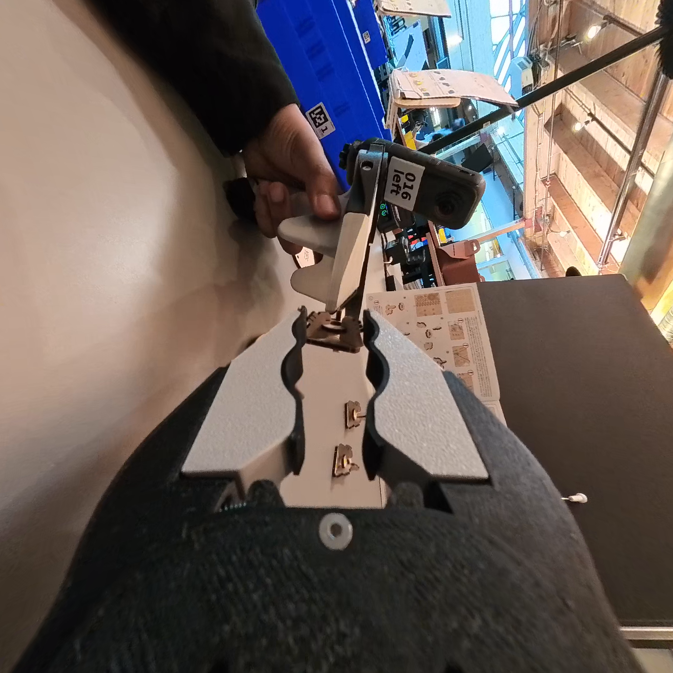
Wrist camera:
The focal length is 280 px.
Tell me how far into the scene the spot at pixel (530, 329) sits, measured from the camera.
17.7 inches
Estimate the distance between the camera and the spot at pixel (136, 129).
6.8 inches
Depth estimate for the spot at pixel (205, 57), please.
7.8 inches
What's the depth of the spot at pixel (596, 115) in this frame?
168.9 inches
Give me the depth of the spot at pixel (102, 398).
4.9 inches
How far does the spot at pixel (370, 434) lie from the point of view of this shot?
2.9 inches
Estimate the distance between the camera and the spot at pixel (178, 10).
7.2 inches
